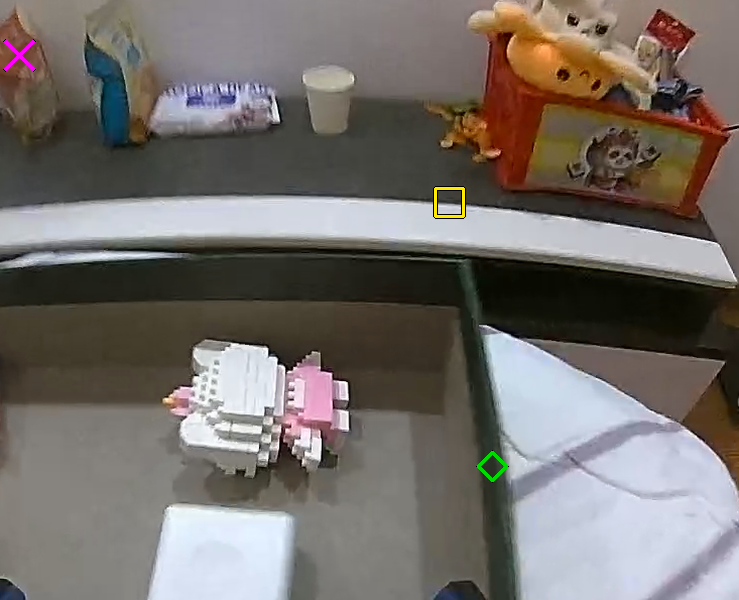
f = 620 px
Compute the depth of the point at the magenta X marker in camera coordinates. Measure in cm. 81.2
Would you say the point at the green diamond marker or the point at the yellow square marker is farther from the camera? point at the yellow square marker
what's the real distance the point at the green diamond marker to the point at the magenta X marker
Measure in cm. 96.6
